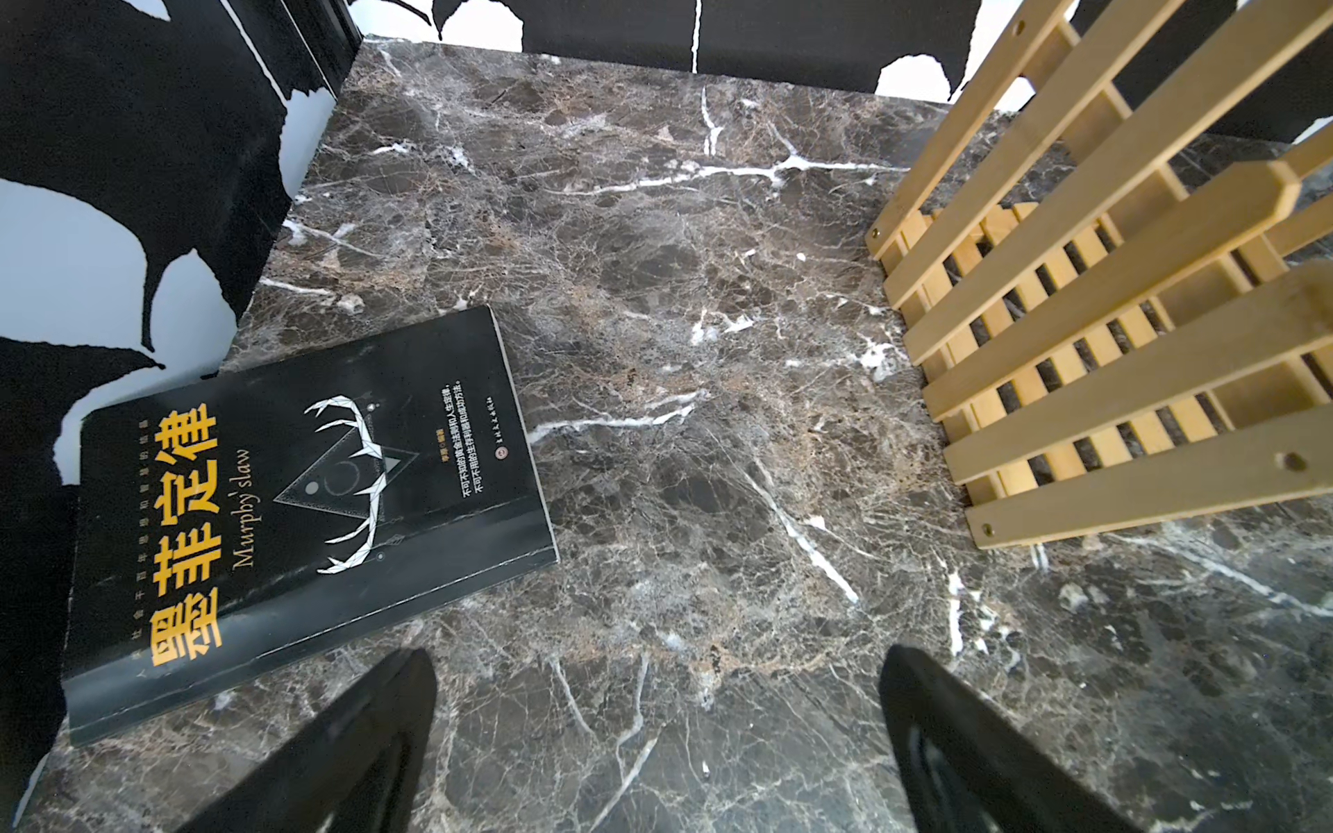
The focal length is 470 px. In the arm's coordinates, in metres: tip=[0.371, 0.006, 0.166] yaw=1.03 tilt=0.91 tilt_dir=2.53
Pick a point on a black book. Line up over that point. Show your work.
Black book: at (307, 495)
Spot straight below the gripper: (630, 648)
Gap right in the image ~ -0.164 m
Gap up in the image ~ 0.066 m
Image right, in the arm's axes = (cos(yaw), sin(yaw)) = (cos(1.03), sin(1.03)) = (0.515, 0.857)
Image up, in the arm's axes = (-sin(yaw), cos(yaw)) = (-0.857, 0.515)
Move = gap right * image right + gap up * image up = -0.164 * (0.515, 0.857) + 0.066 * (-0.857, 0.515) = (-0.141, -0.107) m
New position = tip + move = (0.371, 0.006) + (-0.141, -0.107) = (0.230, -0.101) m
Distance to move = sqrt((-0.141)**2 + (-0.107)**2) = 0.177 m
Lined up already (within 0.02 m)? 0.177 >= 0.02, so no
